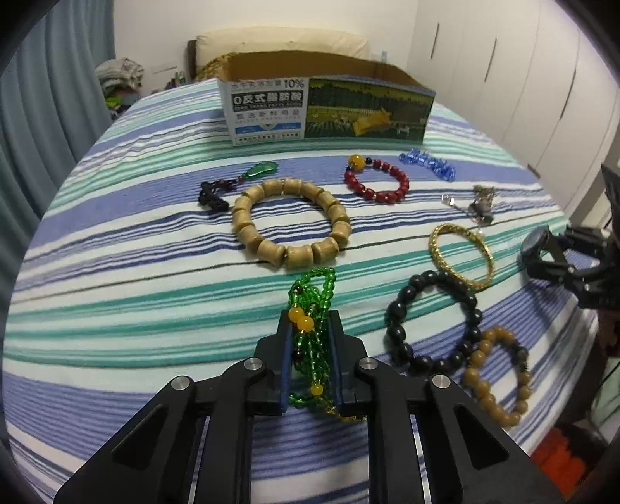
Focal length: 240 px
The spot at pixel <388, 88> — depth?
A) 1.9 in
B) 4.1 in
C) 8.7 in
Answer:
C) 8.7 in
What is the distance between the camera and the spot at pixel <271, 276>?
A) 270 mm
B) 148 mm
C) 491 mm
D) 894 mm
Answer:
B) 148 mm
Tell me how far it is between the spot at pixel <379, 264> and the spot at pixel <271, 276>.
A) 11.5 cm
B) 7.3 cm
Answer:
B) 7.3 cm
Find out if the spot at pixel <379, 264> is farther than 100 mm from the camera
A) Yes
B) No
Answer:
A) Yes
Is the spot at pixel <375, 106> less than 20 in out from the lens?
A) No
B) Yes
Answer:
B) Yes
